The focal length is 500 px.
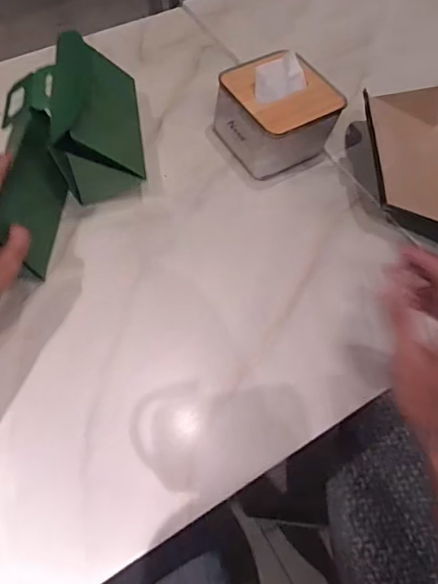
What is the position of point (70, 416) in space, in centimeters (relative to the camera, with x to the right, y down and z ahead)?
(-13.2, 10.7, 45.3)

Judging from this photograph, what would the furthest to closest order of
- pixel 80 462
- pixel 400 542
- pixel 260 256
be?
1. pixel 400 542
2. pixel 260 256
3. pixel 80 462

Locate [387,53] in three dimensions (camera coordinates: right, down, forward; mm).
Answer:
(246, -351, 724)

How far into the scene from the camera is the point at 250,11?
713 mm

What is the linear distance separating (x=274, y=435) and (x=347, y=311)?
0.147 meters

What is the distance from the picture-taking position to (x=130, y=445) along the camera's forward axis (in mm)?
454

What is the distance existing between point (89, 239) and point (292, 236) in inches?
8.82

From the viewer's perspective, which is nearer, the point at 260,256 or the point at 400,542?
the point at 260,256

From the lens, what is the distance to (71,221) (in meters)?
0.535

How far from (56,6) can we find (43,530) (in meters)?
2.243

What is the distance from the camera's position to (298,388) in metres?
0.495

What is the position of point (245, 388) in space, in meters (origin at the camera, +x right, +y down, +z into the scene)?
(0.021, 0.083, 0.486)

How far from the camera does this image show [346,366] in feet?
1.680

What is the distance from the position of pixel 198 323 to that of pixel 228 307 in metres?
0.037

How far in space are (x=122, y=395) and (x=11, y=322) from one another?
5.06 inches

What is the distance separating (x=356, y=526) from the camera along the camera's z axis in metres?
0.683

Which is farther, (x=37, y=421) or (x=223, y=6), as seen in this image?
(x=223, y=6)

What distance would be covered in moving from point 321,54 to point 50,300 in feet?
1.727

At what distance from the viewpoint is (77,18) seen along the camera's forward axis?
1.975 meters

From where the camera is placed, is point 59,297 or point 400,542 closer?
point 59,297

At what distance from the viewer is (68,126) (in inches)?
17.87

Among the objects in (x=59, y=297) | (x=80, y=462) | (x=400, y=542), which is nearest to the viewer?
(x=80, y=462)

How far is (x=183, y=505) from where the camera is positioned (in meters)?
0.441
